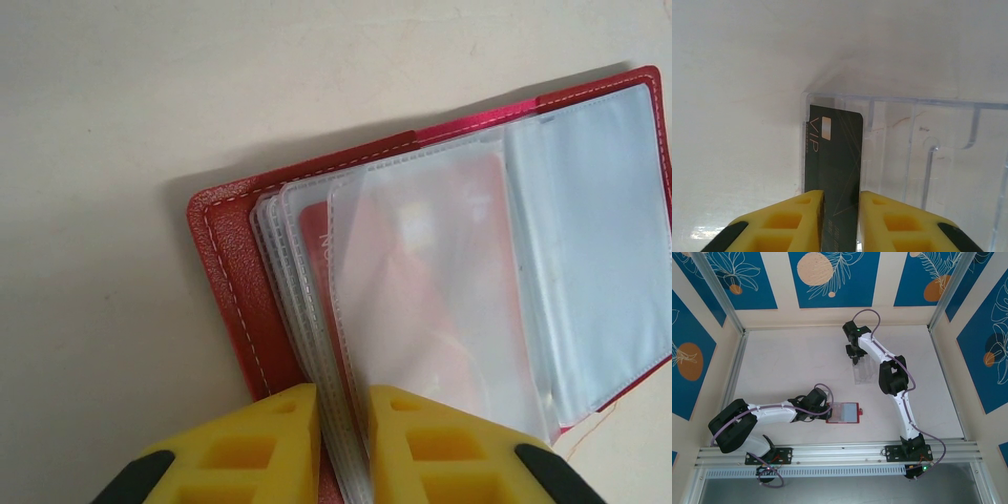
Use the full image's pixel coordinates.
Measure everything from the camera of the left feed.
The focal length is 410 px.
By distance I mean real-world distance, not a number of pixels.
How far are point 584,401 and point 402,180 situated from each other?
0.10m

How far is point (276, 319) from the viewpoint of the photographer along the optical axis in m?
0.09

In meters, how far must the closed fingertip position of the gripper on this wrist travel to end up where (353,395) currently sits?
0.003

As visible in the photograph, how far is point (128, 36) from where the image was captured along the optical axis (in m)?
0.08

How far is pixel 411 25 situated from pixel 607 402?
136 mm

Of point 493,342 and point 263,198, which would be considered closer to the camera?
point 263,198

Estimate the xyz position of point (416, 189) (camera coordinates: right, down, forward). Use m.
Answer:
(0.019, -0.015, 0.098)

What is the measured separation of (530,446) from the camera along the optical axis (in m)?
0.06

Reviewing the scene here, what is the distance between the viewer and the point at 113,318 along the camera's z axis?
0.08 metres

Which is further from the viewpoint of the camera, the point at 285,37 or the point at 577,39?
the point at 577,39

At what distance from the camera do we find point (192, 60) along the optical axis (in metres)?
0.09

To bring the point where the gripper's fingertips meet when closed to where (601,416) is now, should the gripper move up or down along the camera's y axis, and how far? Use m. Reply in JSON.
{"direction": "down", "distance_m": 0.024}

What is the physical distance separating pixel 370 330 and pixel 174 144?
0.194 ft

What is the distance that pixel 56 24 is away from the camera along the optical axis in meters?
0.08

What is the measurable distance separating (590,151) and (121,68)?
13.1 cm

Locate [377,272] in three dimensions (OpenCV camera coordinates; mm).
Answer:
(9, 5, 94)

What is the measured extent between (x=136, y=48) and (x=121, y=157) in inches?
0.89

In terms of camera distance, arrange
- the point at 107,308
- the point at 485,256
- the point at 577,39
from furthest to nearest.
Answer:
the point at 577,39, the point at 485,256, the point at 107,308

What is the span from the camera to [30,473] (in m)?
0.08

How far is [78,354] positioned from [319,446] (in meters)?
0.06

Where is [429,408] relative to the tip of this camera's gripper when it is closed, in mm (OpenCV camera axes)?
(16, -6, -17)

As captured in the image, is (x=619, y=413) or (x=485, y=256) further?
(x=619, y=413)

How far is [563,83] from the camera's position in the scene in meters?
0.13

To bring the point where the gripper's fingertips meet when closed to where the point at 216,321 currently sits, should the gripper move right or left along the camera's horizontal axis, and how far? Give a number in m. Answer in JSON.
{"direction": "left", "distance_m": 0.028}

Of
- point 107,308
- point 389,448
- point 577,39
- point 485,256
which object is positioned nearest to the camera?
point 389,448

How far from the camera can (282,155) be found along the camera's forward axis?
9.7 cm

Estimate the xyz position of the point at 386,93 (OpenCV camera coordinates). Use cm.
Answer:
(1.3, -4.1, 10.7)
